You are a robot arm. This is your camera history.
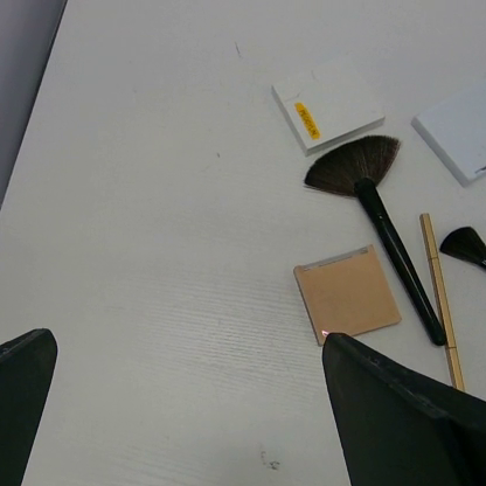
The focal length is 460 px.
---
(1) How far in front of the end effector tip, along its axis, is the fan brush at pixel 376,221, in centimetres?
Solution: about 20.0 cm
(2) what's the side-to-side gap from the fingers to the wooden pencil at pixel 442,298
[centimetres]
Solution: right by 19.2 cm
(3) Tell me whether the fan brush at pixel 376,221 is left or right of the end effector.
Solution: right
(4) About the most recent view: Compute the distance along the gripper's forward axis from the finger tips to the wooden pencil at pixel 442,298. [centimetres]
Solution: about 14.0 cm
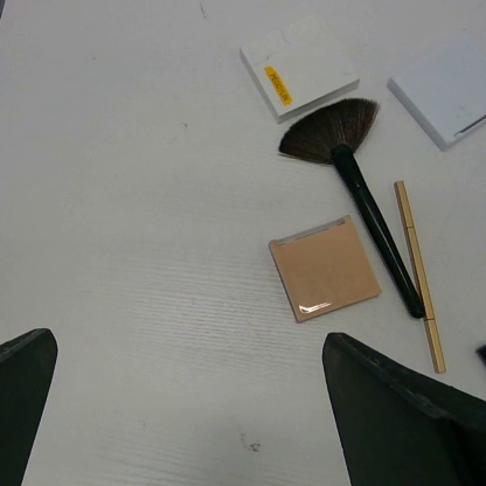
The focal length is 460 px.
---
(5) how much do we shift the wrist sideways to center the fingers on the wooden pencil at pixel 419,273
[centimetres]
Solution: right by 16.7 cm
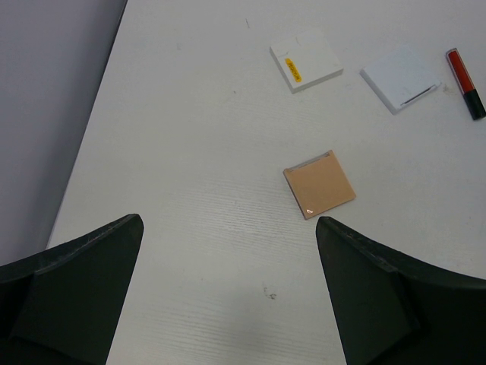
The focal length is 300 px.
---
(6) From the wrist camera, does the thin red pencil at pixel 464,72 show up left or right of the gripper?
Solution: right
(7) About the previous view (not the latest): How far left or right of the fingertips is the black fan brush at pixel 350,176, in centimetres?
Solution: right by 11.9 cm
